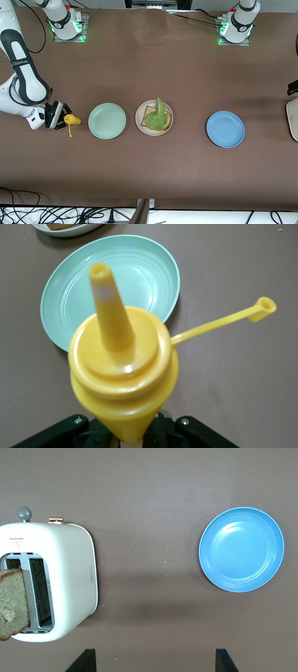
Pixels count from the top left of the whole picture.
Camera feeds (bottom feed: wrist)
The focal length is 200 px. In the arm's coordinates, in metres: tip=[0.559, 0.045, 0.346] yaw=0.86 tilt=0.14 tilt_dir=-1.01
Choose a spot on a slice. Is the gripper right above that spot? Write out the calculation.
Slice: pixel (14, 602)
Going straight down, the gripper lands at: (170, 569)
Offset right in the image ≈ -0.259 m
Offset up in the image ≈ -0.017 m
Image right, in the arm's axes = (cos(yaw), sin(yaw)) = (cos(0.86), sin(0.86)) = (0.652, 0.758)
Image up, in the arm's axes = (-sin(yaw), cos(yaw)) = (-0.758, 0.652)
Move = offset right × image right + offset up × image up = -0.259 × (0.652, 0.758) + (-0.017) × (-0.758, 0.652) = (-0.156, -0.207) m
Target = tip + move = (0.559, 0.045) + (-0.156, -0.207) = (0.403, -0.162) m
Length of the move = √((-0.156)² + (-0.207)²) = 0.259 m
Lined up (within 0.02 m)? 0.259 ≥ 0.02, so no
